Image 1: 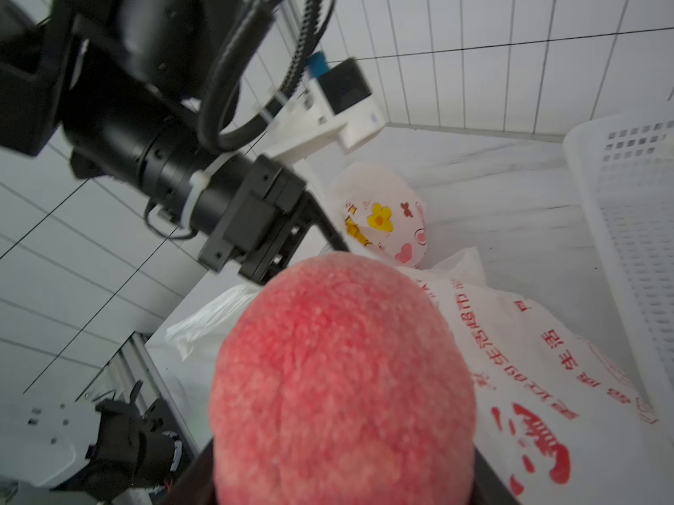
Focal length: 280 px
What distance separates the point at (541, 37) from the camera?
418 millimetres
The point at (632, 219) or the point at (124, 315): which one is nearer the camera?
the point at (632, 219)
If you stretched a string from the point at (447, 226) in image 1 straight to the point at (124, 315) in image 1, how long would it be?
665 millimetres
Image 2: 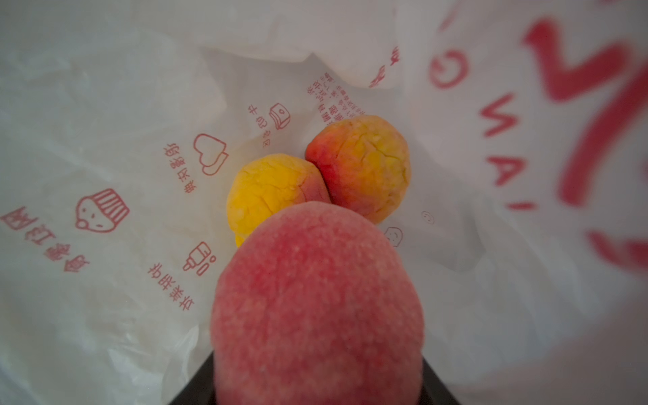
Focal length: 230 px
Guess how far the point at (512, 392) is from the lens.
191 millimetres
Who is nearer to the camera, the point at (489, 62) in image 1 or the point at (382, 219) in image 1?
the point at (382, 219) in image 1
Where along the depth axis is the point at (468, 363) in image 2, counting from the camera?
189 millimetres
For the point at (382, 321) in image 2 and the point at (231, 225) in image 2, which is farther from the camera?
the point at (231, 225) in image 2
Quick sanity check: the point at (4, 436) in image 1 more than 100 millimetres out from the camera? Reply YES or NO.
YES
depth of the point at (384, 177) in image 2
132 millimetres
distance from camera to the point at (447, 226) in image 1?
470 millimetres
